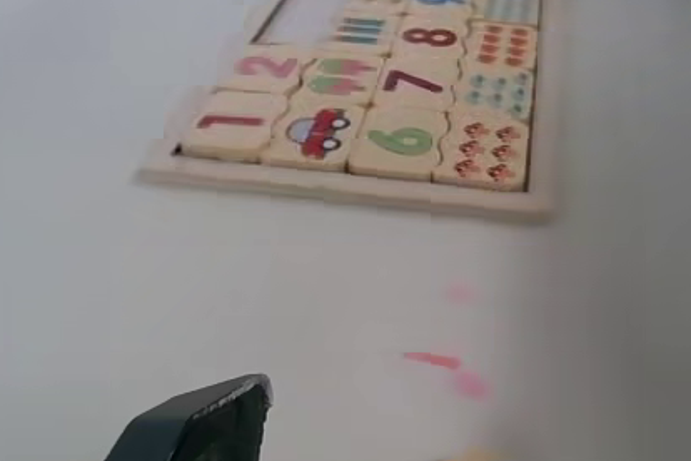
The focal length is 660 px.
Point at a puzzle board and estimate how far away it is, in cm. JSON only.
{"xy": [391, 82], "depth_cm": 23.9}
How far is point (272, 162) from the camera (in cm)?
20.8
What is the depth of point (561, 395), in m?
0.155
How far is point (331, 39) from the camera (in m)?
0.263
